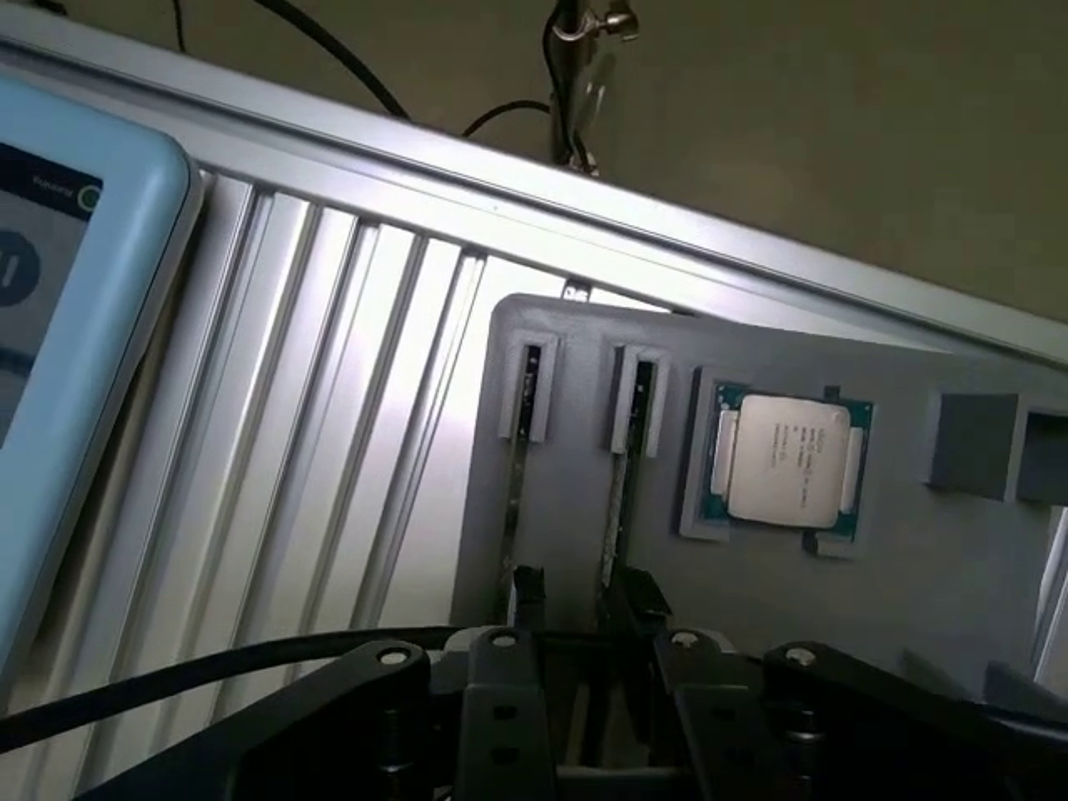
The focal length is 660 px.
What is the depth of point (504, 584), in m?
0.23
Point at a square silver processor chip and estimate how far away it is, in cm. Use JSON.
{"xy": [791, 441], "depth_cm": 21.8}
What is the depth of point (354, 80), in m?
1.06
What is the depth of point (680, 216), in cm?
23.9
